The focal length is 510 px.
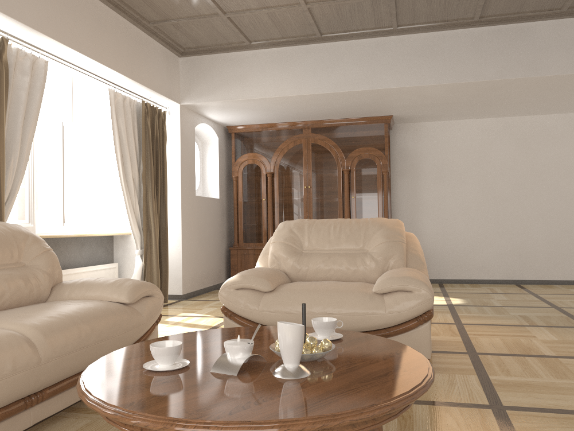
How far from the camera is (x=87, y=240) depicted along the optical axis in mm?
5697

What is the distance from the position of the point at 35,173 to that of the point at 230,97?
7.45 ft

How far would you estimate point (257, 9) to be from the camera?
190 inches

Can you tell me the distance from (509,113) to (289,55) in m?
3.15

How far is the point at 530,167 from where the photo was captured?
6922 mm

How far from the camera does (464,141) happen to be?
713 centimetres

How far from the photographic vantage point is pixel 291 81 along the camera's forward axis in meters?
5.68

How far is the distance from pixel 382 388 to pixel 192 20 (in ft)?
14.7

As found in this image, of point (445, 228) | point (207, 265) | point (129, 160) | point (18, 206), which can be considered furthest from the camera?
point (445, 228)

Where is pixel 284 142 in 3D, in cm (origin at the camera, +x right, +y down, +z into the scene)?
(-3, -103, 718)

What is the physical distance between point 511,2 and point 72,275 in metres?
5.06

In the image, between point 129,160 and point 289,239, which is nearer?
point 289,239

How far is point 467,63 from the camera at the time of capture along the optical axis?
5239 mm

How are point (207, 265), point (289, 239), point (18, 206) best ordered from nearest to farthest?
1. point (289, 239)
2. point (18, 206)
3. point (207, 265)

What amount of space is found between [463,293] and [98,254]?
4338mm

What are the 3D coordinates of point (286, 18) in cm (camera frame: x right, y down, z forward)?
(-1, -195, 503)

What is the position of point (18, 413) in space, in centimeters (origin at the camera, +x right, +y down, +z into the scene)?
(-101, 74, 191)

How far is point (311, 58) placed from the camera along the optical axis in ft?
18.5

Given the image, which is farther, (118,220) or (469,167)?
(469,167)

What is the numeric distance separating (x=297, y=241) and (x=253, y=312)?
766 millimetres

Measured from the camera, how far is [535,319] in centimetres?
439

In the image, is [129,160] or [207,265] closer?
[129,160]

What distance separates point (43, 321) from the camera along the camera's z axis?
7.01 ft
